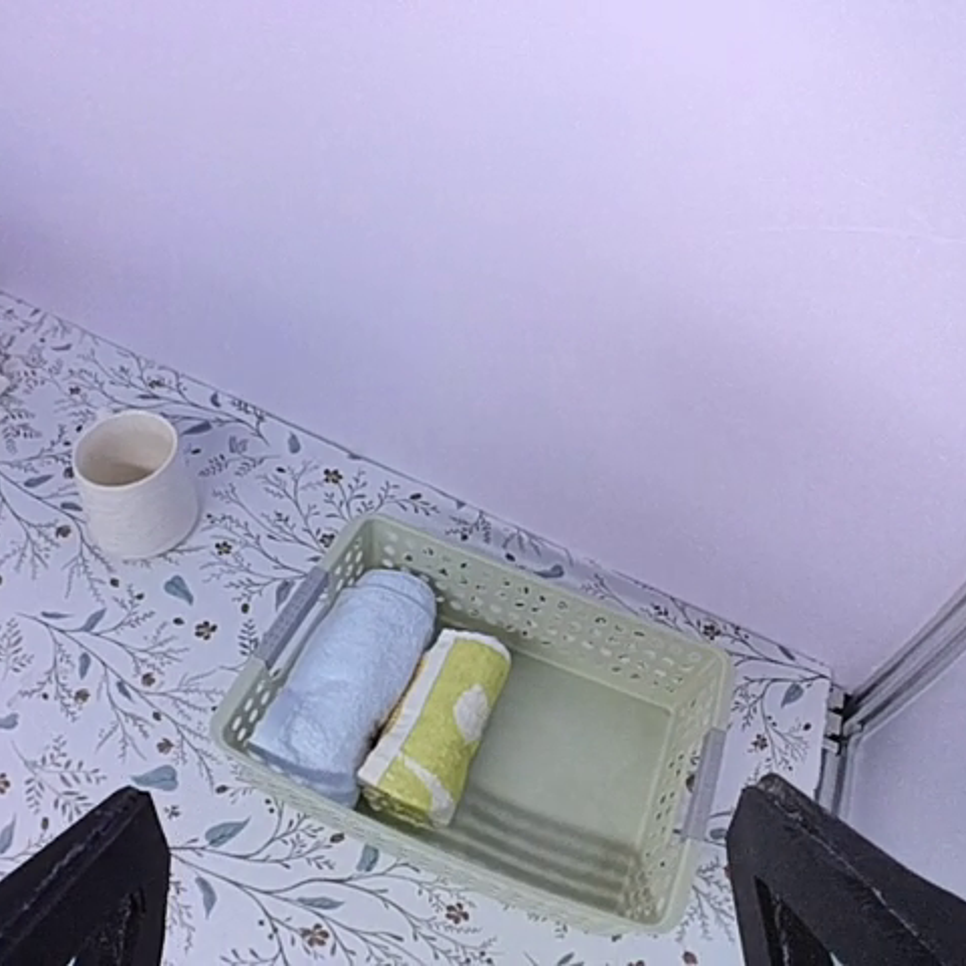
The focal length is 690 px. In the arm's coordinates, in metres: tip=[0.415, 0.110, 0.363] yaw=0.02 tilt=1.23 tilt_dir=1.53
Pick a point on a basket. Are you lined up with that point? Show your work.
Basket: pixel (578, 826)
Spot straight below the gripper: below the image
Offset right in the image ~ 0.139 m
Offset up in the image ~ 0.098 m
Image right, in the arm's axes = (cos(yaw), sin(yaw)) = (cos(0.02), sin(0.02)) = (1.000, 0.020)
Image up, in the arm's axes = (-sin(yaw), cos(yaw)) = (-0.020, 1.000)
Move = offset right * image right + offset up * image up = 0.139 * (1.000, 0.020) + 0.098 * (-0.020, 1.000) = (0.137, 0.101) m
New position = tip + move = (0.415, 0.110) + (0.137, 0.101) = (0.552, 0.211) m
Length of the move = sqrt(0.137**2 + 0.101**2) = 0.170 m
Lined up (within 0.02 m)? 0.170 >= 0.02, so no
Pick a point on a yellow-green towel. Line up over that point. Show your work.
Yellow-green towel: pixel (411, 775)
Spot straight below the gripper: below the image
Offset right in the image ~ 0.020 m
Offset up in the image ~ 0.117 m
Image right, in the arm's axes = (cos(yaw), sin(yaw)) = (cos(0.02), sin(0.02)) = (1.000, 0.020)
Image up, in the arm's axes = (-sin(yaw), cos(yaw)) = (-0.020, 1.000)
Move = offset right * image right + offset up * image up = 0.020 * (1.000, 0.020) + 0.117 * (-0.020, 1.000) = (0.018, 0.117) m
New position = tip + move = (0.415, 0.110) + (0.018, 0.117) = (0.433, 0.227) m
Length of the move = sqrt(0.018**2 + 0.117**2) = 0.118 m
Lined up already (within 0.02 m)? 0.118 >= 0.02, so no
